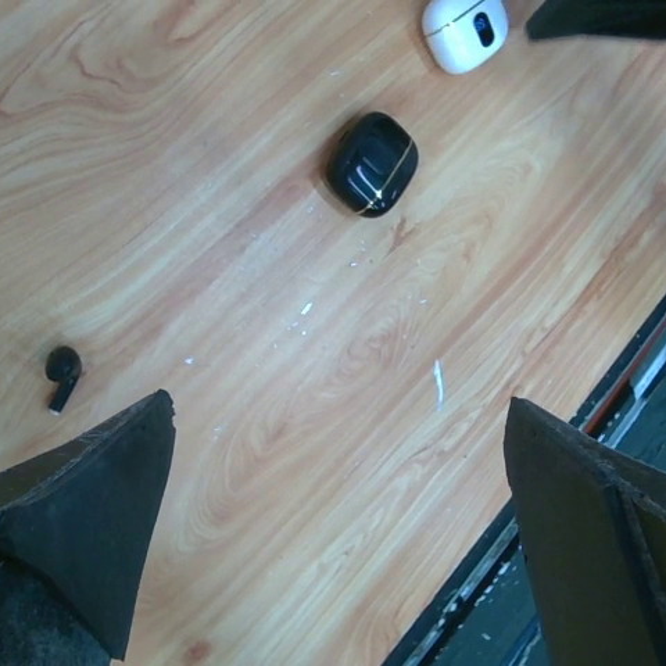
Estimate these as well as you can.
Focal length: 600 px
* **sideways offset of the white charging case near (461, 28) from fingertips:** right 6.6 cm
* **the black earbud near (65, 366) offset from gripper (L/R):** left 12.4 cm
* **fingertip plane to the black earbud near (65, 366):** 7.8 cm
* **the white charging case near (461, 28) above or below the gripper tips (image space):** above
